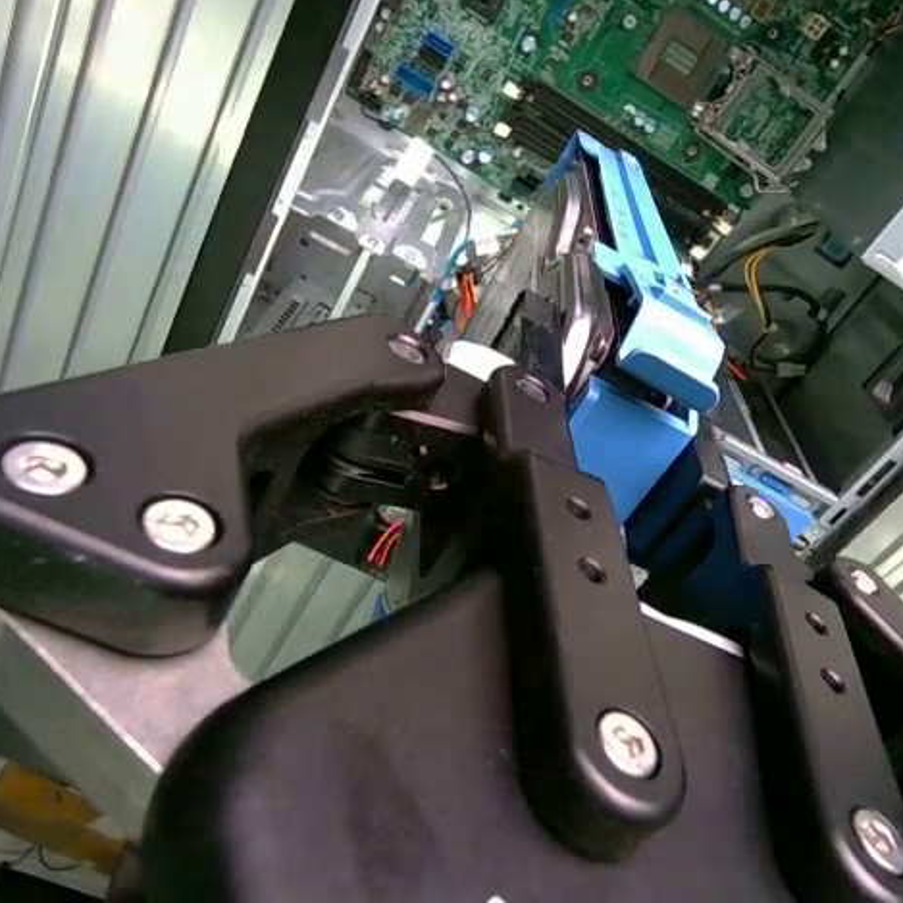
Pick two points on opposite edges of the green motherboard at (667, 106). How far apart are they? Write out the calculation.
Actual span ≈ 26.3 cm
Opposite edges: (366, 106), (832, 106)
Span in the image = 832 − 366 = 466 px
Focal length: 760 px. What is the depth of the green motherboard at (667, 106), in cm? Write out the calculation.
Depth = focal length × actual span / span in the image = 760 × 26.3 / 466 = 42.9 cm
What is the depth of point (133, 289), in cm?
52.7
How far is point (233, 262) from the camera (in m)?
0.336
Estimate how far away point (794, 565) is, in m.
0.115
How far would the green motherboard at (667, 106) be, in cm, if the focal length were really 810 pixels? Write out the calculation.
Depth = focal length × actual span / span in the image = 810 × 26.3 / 466 = 45.7 cm
